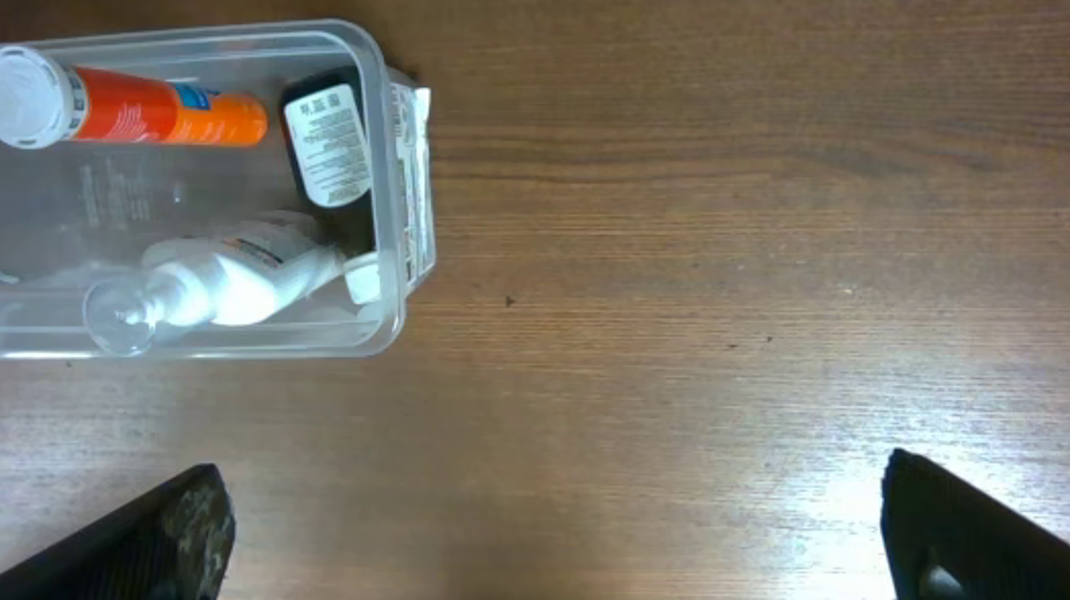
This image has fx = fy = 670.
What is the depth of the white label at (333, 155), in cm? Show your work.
Real size ≈ 5.4 cm
Endpoints: (316, 94), (346, 202)
Size in pixels = √((346 − 316)² + (202 − 94)²) = 112 px
Distance from the camera = focal length × real size ÷ size in pixels = 670 × 5.4 ÷ 112 = 32.3 cm
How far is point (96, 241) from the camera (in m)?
0.39
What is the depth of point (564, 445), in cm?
37.2
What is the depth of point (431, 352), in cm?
37.3
